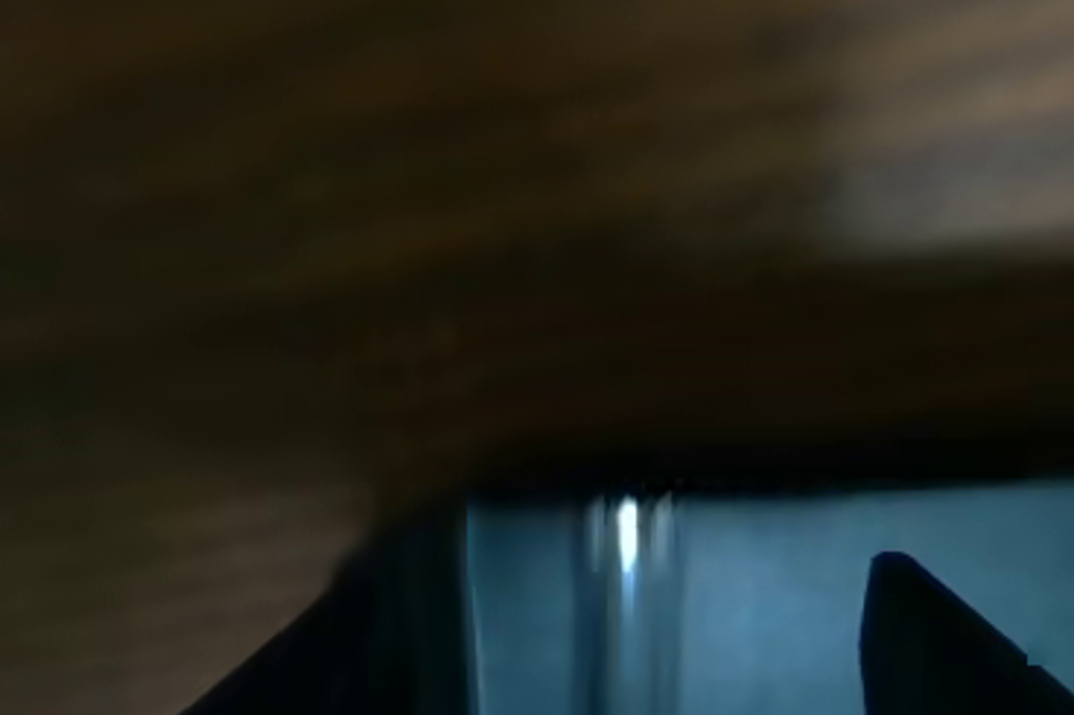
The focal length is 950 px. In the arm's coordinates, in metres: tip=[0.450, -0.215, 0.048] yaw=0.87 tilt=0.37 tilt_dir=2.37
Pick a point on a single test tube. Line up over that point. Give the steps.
Single test tube: at (628, 634)
Going straight down, the gripper lands at: (634, 460)
Gap right in the image ≈ 0.000 m
Gap up in the image ≈ -0.029 m
Image right, in the arm's axes = (cos(yaw), sin(yaw)) = (cos(0.87), sin(0.87)) = (0.645, 0.764)
Image up, in the arm's axes = (-sin(yaw), cos(yaw)) = (-0.764, 0.645)
Move = gap right * image right + gap up * image up = 0.000 * (0.645, 0.764) + (-0.029) * (-0.764, 0.645) = (0.022, -0.019) m
Target = tip + move = (0.450, -0.215) + (0.022, -0.019) = (0.472, -0.234) m
Length of the move = sqrt(0.022^2 + (-0.019)^2) = 0.029 m
Lined up already (within 0.02 m)? 0.029 >= 0.02, so no
